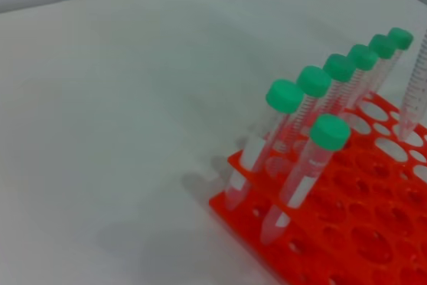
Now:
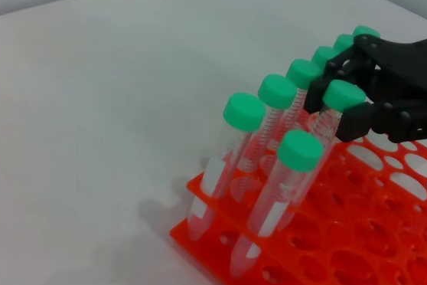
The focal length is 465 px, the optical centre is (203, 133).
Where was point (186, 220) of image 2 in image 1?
[223, 191]
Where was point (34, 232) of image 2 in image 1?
[93, 190]
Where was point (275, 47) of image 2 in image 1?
[315, 46]
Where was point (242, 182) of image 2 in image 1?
[277, 162]
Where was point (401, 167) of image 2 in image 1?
[425, 161]
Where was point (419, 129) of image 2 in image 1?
moved
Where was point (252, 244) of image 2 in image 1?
[282, 214]
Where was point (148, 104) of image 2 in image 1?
[193, 90]
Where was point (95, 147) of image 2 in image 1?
[146, 124]
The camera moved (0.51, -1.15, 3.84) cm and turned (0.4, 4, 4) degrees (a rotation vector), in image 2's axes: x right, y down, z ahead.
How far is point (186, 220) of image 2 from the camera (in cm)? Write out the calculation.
In image 1: (223, 191)
Lens distortion: small
Without the rotation = (223, 191) rotated by (-0.4, -4, -4) degrees = (195, 194)
Disparity in y = 194 - 220 = -26 px
Pixels from centre = 194 - 133 = 61 px
Depth = (focal length * move down - pixels from centre * move ahead) / disparity = (465 * (-1.15) - 61 * 3.84) / (-26) = (-534.75 - 234.24) / (-26) = -768.99 / (-26) = 29.6 cm
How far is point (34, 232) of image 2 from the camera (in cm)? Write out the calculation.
In image 1: (93, 190)
Lens distortion: small
Without the rotation = (93, 190) rotated by (-0.4, -4, -4) degrees = (62, 203)
Disparity in y = 203 - 232 = -29 px
Pixels from centre = 203 - 133 = 70 px
Depth = (focal length * move down - pixels from centre * move ahead) / disparity = (465 * (-1.15) - 70 * 3.84) / (-29) = (-534.75 - 268.8) / (-29) = -803.55 / (-29) = 27.7 cm
